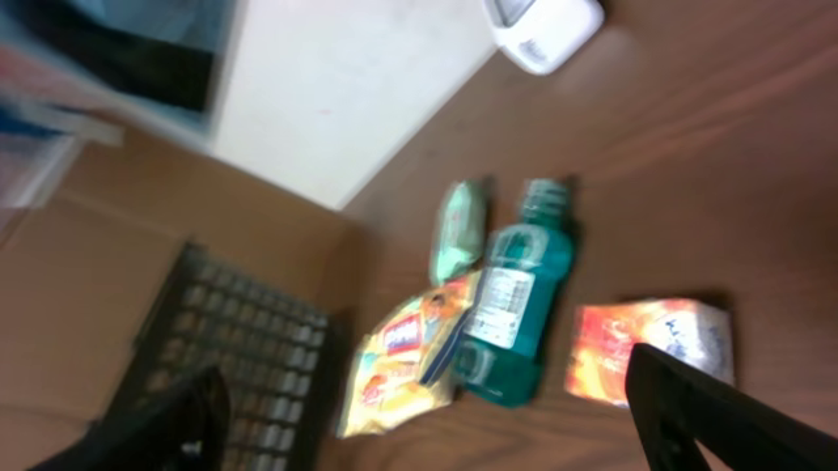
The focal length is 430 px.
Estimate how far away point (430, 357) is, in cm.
35.3
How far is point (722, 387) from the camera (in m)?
0.07
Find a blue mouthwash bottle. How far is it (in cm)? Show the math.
Position in the image: (530, 250)
Edge pixels: (487, 399), (554, 183)
Apparent size = sqrt((554 - 487)**2 + (399 - 183)**2) = 226 px
Actual size ~ 16.9 cm
Depth = focal length * actual size / apparent size = 430 * 16.9 / 226 = 32.2 cm
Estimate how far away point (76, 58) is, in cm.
88.0
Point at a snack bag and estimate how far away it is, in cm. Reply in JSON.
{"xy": [400, 385], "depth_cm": 38.5}
